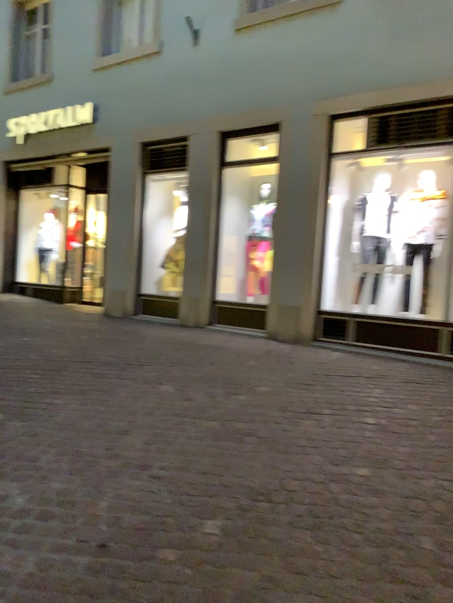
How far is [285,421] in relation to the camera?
340 centimetres

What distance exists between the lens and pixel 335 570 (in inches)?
76.3

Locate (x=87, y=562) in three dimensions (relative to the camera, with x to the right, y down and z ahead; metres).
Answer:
(-0.54, 1.05, 1.95)

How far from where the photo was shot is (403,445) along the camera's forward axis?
307 cm

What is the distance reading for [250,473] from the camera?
8.82 feet

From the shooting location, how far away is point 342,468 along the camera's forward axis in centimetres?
277

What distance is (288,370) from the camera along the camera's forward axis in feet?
15.2

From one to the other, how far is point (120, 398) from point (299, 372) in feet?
5.47

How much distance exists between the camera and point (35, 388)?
3852 mm

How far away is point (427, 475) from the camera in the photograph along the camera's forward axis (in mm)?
2713

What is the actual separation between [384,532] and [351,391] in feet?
6.19

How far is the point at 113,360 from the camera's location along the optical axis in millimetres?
4734

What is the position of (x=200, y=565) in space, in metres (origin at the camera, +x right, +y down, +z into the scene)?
(-0.10, 1.06, 1.95)

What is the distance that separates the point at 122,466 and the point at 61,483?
0.33 metres

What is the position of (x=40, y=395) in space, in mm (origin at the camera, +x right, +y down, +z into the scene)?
(-1379, 751, 3717)

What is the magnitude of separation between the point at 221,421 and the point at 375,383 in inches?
61.8

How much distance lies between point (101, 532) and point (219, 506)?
549 millimetres
